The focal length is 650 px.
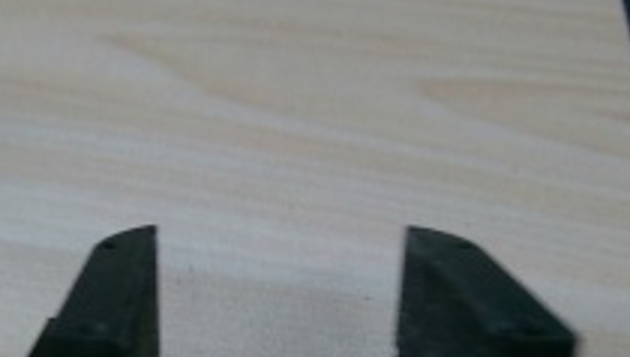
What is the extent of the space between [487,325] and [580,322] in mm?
83

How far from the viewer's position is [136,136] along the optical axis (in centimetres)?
16.6

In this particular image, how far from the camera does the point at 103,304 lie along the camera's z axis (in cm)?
7.4

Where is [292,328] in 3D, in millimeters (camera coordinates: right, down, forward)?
(-5, 32, 138)

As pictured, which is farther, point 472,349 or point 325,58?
point 325,58

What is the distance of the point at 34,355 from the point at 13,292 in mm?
77

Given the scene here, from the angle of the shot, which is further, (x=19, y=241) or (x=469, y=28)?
(x=469, y=28)

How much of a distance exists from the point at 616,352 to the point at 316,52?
0.107 m

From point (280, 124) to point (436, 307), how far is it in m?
0.095

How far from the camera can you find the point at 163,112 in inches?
6.76

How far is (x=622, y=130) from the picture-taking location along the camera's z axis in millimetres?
183

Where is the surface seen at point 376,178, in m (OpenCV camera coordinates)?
(0.014, 0.000, 0.165)

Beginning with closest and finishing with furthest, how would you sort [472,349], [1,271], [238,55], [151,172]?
[472,349], [1,271], [151,172], [238,55]

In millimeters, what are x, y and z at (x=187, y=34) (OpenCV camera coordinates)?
(-38, -42, 192)

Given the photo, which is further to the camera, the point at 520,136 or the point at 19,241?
the point at 520,136

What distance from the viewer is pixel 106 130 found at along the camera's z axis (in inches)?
6.54

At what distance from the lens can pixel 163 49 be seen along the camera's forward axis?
0.187 meters

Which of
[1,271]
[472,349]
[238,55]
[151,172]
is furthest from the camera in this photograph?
[238,55]

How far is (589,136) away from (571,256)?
39 mm

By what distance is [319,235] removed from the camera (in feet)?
0.501

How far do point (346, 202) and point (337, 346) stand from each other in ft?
0.122

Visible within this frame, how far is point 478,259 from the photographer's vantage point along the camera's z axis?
0.089m

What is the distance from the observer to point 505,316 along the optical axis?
0.247ft
